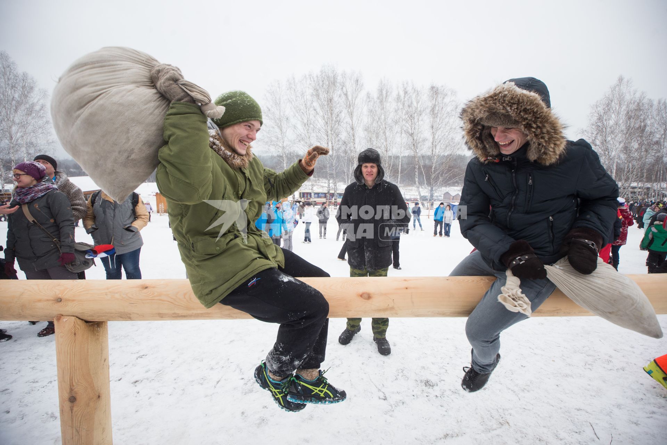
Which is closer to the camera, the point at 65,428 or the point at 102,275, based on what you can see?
the point at 65,428

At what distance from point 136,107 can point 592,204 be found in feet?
6.93

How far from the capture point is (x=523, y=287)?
1432 mm

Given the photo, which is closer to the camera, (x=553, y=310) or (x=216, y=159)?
(x=216, y=159)

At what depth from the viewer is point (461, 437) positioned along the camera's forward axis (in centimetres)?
180

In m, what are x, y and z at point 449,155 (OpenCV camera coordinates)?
(9.14, -5.29, 21.70)

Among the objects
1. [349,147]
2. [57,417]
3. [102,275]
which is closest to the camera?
[57,417]

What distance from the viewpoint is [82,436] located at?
1.53 m

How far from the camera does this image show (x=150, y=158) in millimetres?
1086

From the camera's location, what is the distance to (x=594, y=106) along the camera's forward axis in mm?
19484

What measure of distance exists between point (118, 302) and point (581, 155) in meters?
2.59

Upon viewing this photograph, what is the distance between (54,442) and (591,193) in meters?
3.48

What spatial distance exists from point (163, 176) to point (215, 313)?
0.81 meters

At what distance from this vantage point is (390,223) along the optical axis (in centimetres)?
322

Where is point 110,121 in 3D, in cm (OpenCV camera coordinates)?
(-79, -36, 98)

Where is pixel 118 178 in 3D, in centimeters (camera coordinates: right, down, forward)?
(-83, -17, 106)

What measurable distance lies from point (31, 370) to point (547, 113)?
4.22m

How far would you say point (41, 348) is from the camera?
9.05 ft

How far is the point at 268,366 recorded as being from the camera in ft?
4.61

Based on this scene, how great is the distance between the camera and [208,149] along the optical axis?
42.9 inches

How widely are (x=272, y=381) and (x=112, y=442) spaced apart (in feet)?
4.07

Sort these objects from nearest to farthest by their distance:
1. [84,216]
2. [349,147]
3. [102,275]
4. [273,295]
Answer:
[273,295] → [84,216] → [102,275] → [349,147]

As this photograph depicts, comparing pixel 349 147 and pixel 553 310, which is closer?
pixel 553 310
